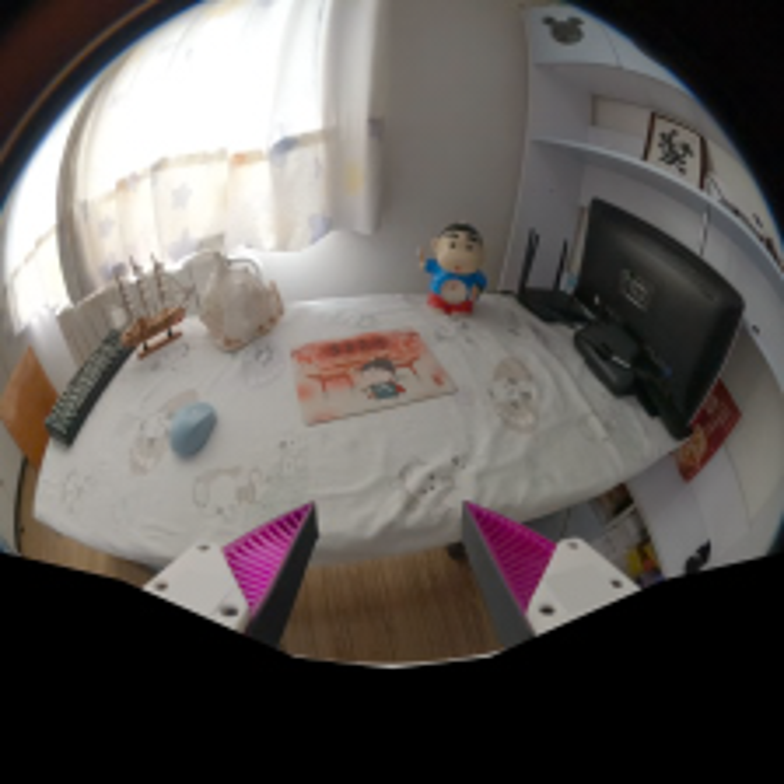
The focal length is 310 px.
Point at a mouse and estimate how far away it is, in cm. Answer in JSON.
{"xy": [194, 432], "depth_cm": 37.7}
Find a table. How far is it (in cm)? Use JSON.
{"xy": [351, 474], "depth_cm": 39.5}
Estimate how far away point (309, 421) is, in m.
0.451
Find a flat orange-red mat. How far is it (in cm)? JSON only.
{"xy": [362, 372], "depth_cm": 53.8}
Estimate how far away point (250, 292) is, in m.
0.532
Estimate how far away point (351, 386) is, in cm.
51.3
